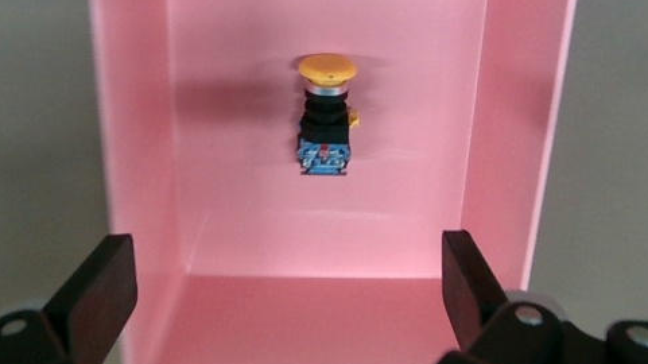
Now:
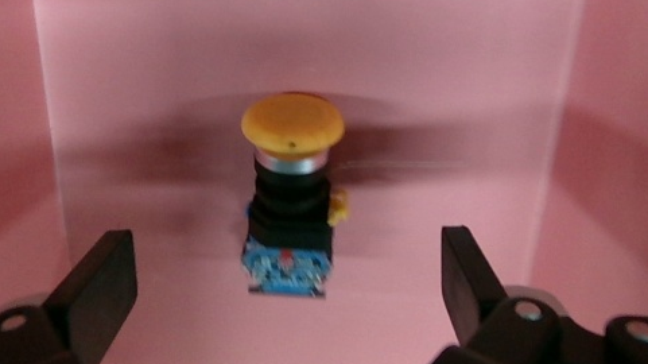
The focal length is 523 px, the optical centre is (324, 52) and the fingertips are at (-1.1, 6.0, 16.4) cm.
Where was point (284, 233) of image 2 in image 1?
[323, 134]
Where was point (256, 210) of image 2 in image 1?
[306, 121]
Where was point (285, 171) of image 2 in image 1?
[325, 94]
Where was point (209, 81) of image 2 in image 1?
[274, 46]
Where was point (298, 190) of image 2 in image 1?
[332, 106]
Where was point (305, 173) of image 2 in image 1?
[336, 95]
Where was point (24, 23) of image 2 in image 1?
[164, 12]
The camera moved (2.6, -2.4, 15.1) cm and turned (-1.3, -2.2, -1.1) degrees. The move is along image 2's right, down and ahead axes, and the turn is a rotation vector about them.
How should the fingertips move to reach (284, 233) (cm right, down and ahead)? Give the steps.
Match in image 1: (323, 134)
Lens distortion: small
Without the rotation = (323, 134) rotated by (1.3, 2.2, 1.1) degrees = (342, 122)
Shift in y = 122 - 233 = -111 px
Pixels from centre = 122 - 52 = 70 px
Depth = (focal length * move down - pixels from centre * move ahead) / shift = (523 * (-2.4) - 70 * 15.1) / (-111) = (-1255.2 - 1057) / (-111) = -2312.2 / (-111) = 20.8 cm
Right of the camera = (x - centre x) * depth / focal length = (284 - 324) * 20.8 / 523 = -1.6 cm
Down from the camera = (y - centre y) * depth / focal length = (233 - 52) * 20.8 / 523 = 7.2 cm
Offset = (right, down, depth) - fingertips = (-1.6, 7.2, 20.8) - (-1.1, 6.0, 16.4) = (-0.5, 1.2, 4.4) cm
Between the fingers? no
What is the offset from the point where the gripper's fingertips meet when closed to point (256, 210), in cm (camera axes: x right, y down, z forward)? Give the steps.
Match in image 1: (306, 121)
Lens distortion: small
Without the rotation = (306, 121) rotated by (1.3, 2.2, 1.1) degrees = (325, 109)
Shift in y = 109 - 210 = -101 px
Pixels from centre = 109 - 52 = 57 px
Depth = (focal length * move down - pixels from centre * move ahead) / shift = (523 * (-2.4) - 57 * 15.1) / (-101) = (-1255.2 - 860.7) / (-101) = -2115.9 / (-101) = 20.9 cm
Right of the camera = (x - centre x) * depth / focal length = (256 - 324) * 20.9 / 523 = -2.7 cm
Down from the camera = (y - centre y) * depth / focal length = (210 - 52) * 20.9 / 523 = 6.3 cm
Offset = (right, down, depth) - fingertips = (-2.7, 6.3, 20.9) - (-1.1, 6.0, 16.4) = (-1.6, 0.3, 4.5) cm
Between the fingers? no
